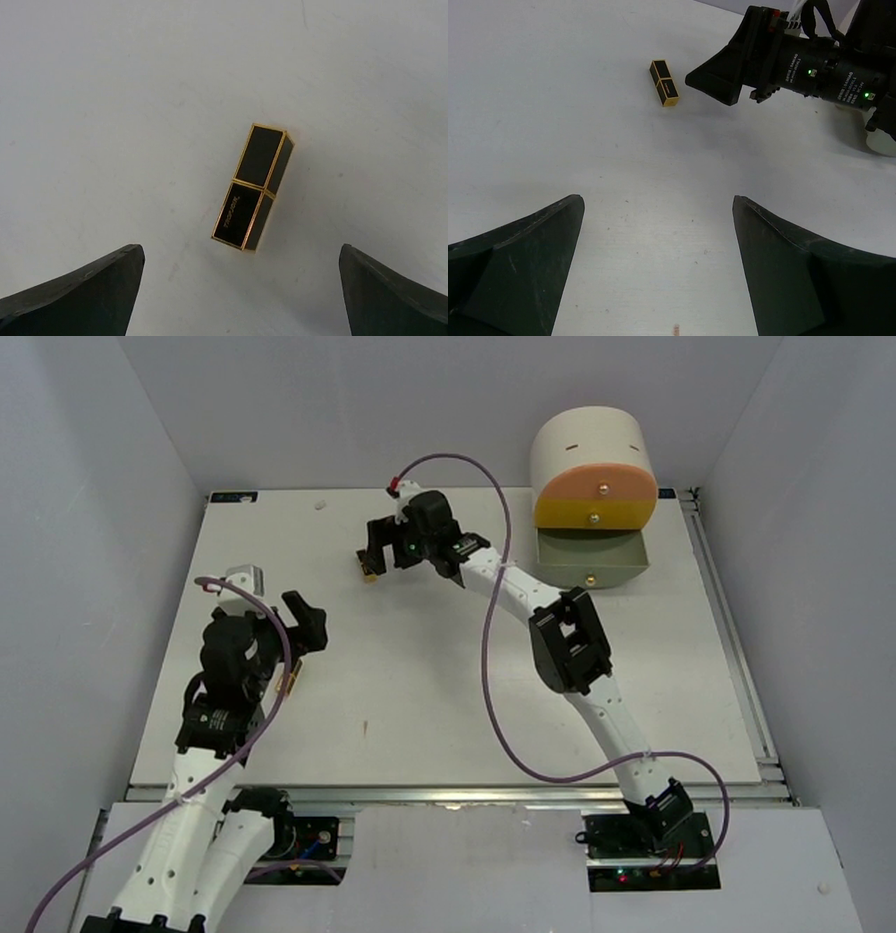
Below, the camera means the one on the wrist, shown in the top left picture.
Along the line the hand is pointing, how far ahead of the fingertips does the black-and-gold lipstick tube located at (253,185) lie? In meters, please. 0.061 meters
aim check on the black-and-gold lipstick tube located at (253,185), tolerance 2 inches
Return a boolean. true
